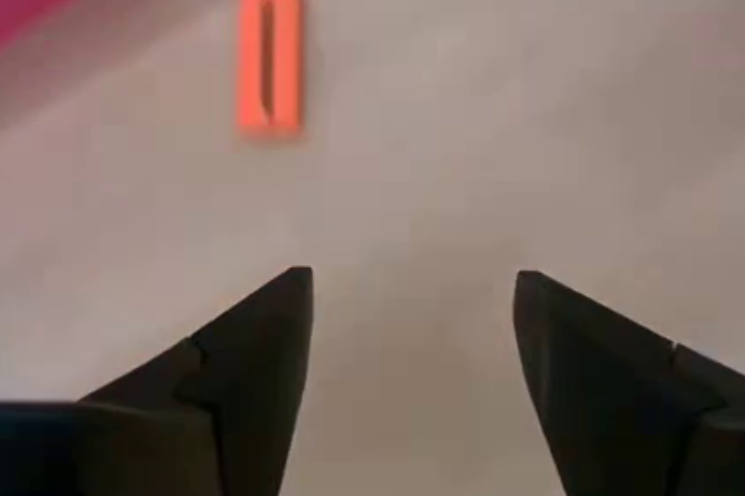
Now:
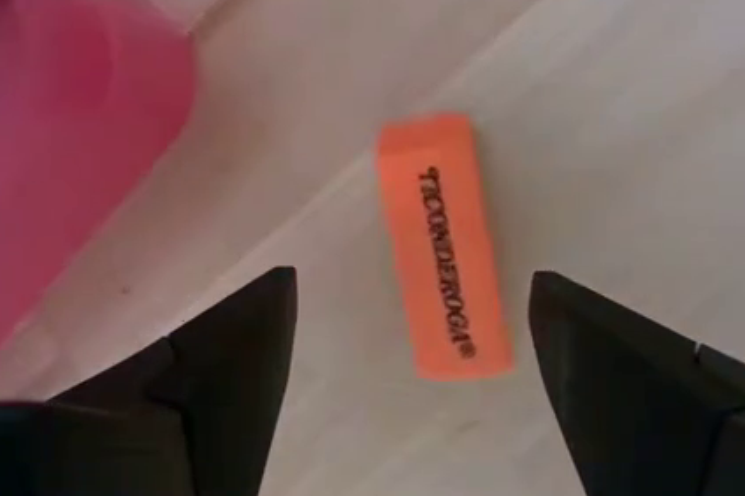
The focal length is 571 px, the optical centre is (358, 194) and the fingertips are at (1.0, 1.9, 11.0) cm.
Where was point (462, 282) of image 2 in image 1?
[276, 70]
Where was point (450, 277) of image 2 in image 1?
[268, 66]
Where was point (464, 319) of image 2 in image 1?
[272, 93]
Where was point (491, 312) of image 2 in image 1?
[291, 93]
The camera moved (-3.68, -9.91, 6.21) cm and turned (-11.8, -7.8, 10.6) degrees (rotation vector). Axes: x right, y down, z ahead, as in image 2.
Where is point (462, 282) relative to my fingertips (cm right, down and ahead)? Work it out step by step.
Same point in image 1: (276, 70)
Lens distortion: small
With the camera's turn undone = (276, 70) rotated by (11.8, 7.8, -10.6) degrees = (318, -46)
Disparity in y = -46 - 282 = -328 px
Pixels from centre = -46 - 194 = -240 px
Depth = (focal length * move down - pixels from centre * move ahead) / disparity = (571 * (-9.91) - (-240) * 6.21) / (-328) = (-5658.61 - (-1490.4)) / (-328) = -4168.21 / (-328) = 12.7 cm
Right of the camera = (x - centre x) * depth / focal length = (462 - 358) * 12.7 / 571 = 2.3 cm
Down from the camera = (y - centre y) * depth / focal length = (282 - 194) * 12.7 / 571 = 2.0 cm
Offset = (right, down, depth) - fingertips = (2.3, 2.0, 12.7) - (1.0, 1.9, 11.0) = (1.3, 0.1, 1.7) cm
Between the fingers? no
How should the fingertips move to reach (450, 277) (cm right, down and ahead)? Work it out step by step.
Same point in image 1: (268, 66)
Lens distortion: small
With the camera's turn undone = (268, 66) rotated by (11.8, 7.8, -10.6) degrees = (309, -49)
Disparity in y = -49 - 277 = -326 px
Pixels from centre = -49 - 194 = -243 px
Depth = (focal length * move down - pixels from centre * move ahead) / disparity = (571 * (-9.91) - (-243) * 6.21) / (-326) = (-5658.61 - (-1509.03)) / (-326) = -4149.58 / (-326) = 12.7 cm
Right of the camera = (x - centre x) * depth / focal length = (450 - 358) * 12.7 / 571 = 2.0 cm
Down from the camera = (y - centre y) * depth / focal length = (277 - 194) * 12.7 / 571 = 1.8 cm
Offset = (right, down, depth) - fingertips = (2.0, 1.8, 12.7) - (1.0, 1.9, 11.0) = (1.0, -0.1, 1.7) cm
Between the fingers? no
